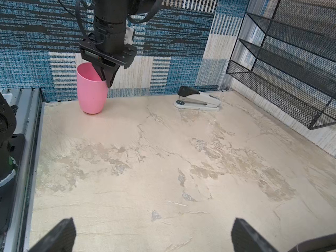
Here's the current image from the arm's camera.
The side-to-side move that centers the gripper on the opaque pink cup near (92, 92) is 15.0 cm left.
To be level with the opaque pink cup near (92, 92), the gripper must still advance 35.9 cm.
